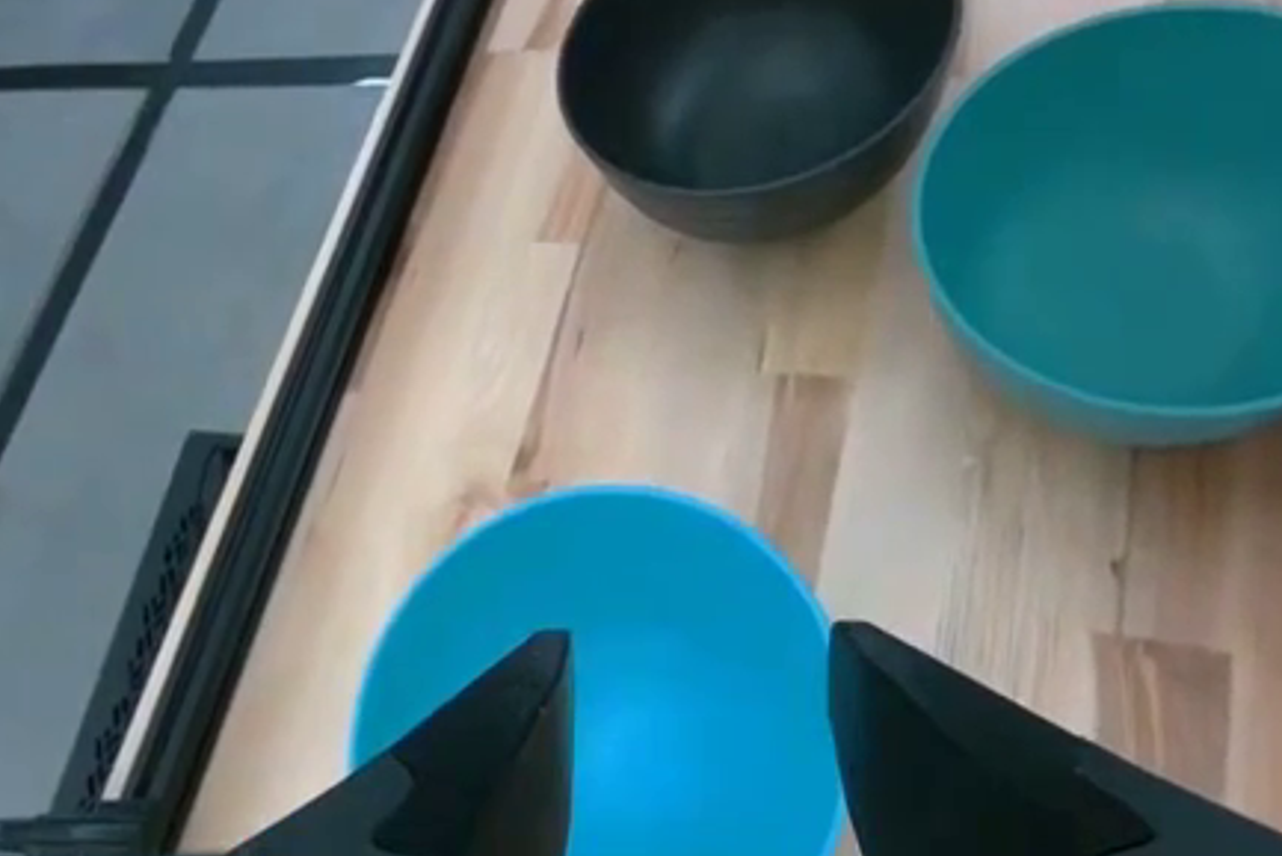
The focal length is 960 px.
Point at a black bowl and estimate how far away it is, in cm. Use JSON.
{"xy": [753, 66], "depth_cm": 41.1}
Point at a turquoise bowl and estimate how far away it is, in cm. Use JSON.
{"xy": [1200, 205], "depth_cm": 34.1}
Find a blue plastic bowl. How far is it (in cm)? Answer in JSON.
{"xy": [635, 567], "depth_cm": 31.8}
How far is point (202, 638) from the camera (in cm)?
39.5
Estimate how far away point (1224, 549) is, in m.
0.310
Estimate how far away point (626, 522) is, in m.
0.304
